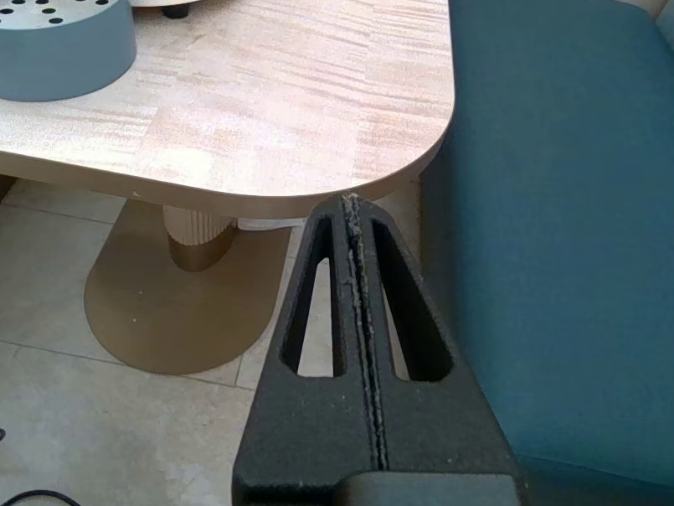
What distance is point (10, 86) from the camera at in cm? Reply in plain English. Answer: 31.0 cm, roughly.
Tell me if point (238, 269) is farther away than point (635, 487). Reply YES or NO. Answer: YES
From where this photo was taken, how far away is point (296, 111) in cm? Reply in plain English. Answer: The depth is 35.7 cm.
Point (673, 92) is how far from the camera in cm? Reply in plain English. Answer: 107.6 cm from the camera.
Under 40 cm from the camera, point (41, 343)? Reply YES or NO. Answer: NO
